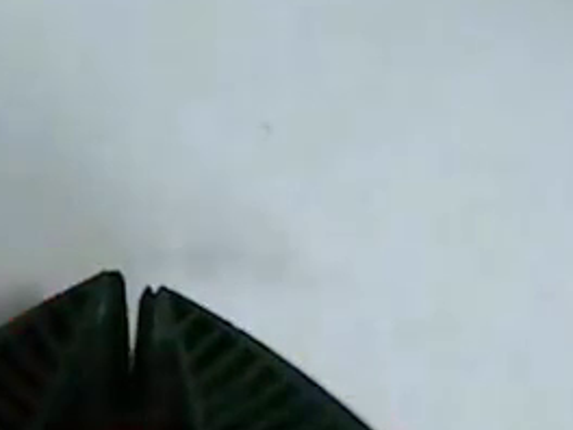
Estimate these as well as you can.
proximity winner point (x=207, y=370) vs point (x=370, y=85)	point (x=207, y=370)
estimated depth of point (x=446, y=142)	17.3 cm
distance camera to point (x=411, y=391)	16.2 cm
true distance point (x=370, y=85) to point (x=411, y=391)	5.0 cm
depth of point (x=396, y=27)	17.3 cm
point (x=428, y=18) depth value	17.6 cm
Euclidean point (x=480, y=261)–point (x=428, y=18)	4.3 cm
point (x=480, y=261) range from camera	17.1 cm
